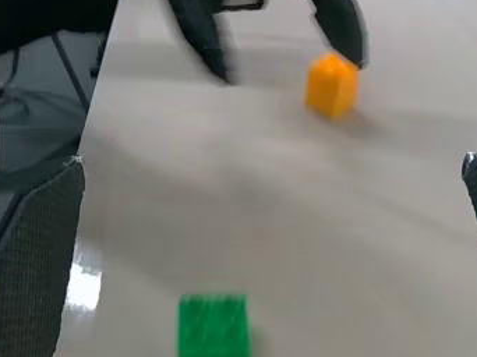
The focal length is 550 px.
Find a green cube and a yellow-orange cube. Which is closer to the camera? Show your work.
Green cube: pixel (212, 321), depth ≈ 22.4 cm
Yellow-orange cube: pixel (331, 94), depth ≈ 42.3 cm
Comparison: 22.4 < 42.3
Closer: green cube
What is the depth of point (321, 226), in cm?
33.4
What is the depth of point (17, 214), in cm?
7.1
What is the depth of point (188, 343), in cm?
21.6
